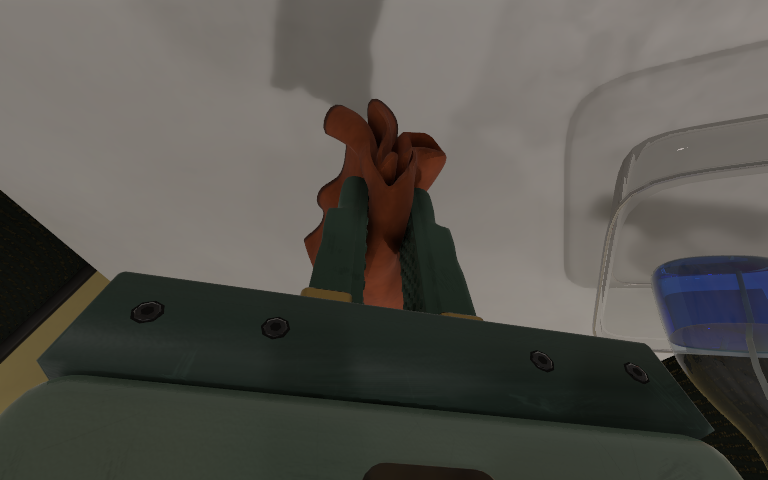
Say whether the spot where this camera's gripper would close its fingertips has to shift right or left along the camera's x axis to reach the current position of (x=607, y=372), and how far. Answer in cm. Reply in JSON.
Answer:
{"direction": "right", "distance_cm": 4.4}

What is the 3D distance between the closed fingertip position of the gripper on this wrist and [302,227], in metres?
0.272

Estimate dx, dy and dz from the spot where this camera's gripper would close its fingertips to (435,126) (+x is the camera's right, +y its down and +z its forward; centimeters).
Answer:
(4.0, -7.1, 11.0)

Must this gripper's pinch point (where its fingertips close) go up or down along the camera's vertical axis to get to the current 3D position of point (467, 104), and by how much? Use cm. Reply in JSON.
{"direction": "up", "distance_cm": 8.1}

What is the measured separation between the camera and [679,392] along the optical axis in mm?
66

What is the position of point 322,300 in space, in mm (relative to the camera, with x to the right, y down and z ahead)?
(-12, 12, 66)

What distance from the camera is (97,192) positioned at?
17.18 inches

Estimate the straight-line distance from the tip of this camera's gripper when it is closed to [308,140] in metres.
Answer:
0.176

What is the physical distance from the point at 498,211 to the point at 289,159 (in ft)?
0.672

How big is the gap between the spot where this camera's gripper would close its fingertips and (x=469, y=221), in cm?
20.6

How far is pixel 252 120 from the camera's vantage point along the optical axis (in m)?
0.294

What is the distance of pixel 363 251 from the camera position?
4.05 inches

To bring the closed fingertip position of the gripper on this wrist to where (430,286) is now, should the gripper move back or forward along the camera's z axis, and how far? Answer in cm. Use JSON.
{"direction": "back", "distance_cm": 5.6}

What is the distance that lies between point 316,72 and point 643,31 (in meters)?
0.204

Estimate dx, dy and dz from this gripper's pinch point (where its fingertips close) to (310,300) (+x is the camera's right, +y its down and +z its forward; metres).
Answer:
(-0.014, 0.029, -0.087)

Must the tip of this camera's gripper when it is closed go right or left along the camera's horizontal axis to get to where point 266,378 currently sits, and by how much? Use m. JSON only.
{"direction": "left", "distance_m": 0.018}

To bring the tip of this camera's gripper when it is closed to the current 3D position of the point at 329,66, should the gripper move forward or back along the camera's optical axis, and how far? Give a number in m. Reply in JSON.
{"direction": "forward", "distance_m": 0.090}

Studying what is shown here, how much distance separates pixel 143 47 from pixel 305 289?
0.292 m

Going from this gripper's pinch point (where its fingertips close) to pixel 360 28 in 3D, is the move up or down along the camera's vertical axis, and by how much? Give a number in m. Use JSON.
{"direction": "up", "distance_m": 0.119}

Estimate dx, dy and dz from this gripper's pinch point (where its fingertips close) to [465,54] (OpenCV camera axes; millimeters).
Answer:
(53, -102, 65)
